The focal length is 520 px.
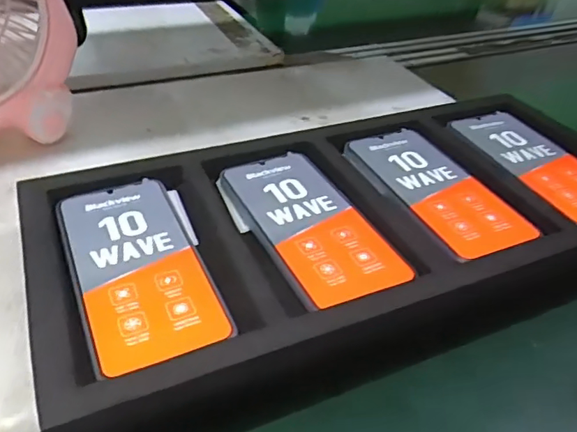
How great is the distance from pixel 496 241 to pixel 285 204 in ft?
0.508

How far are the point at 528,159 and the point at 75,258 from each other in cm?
38.0

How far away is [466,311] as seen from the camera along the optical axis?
34.7 cm

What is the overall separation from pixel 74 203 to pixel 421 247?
0.825ft

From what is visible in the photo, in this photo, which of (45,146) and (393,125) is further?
(45,146)

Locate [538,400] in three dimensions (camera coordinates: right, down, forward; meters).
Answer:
(0.174, 0.128, 0.364)

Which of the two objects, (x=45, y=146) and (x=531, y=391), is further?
(x=45, y=146)

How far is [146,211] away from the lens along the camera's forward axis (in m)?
0.382

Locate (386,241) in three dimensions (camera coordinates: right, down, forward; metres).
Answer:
(0.068, 0.018, 0.367)

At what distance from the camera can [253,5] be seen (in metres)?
1.211

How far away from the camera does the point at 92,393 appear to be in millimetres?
257

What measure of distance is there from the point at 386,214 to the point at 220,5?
2.340ft

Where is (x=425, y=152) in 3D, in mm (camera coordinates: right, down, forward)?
(122, -57, 467)

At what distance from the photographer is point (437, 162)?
0.454m

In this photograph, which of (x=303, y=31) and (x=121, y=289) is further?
(x=303, y=31)

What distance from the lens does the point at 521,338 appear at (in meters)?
0.396

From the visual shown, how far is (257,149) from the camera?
1.486 feet

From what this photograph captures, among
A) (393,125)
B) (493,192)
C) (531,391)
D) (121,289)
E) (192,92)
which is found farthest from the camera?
(192,92)

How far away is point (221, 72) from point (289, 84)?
0.120 metres

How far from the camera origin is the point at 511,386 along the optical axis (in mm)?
376

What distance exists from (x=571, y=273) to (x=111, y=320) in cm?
32.1

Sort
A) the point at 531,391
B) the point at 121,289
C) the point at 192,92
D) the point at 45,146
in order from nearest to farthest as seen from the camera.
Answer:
the point at 121,289 → the point at 531,391 → the point at 45,146 → the point at 192,92

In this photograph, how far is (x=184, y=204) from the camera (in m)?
0.412
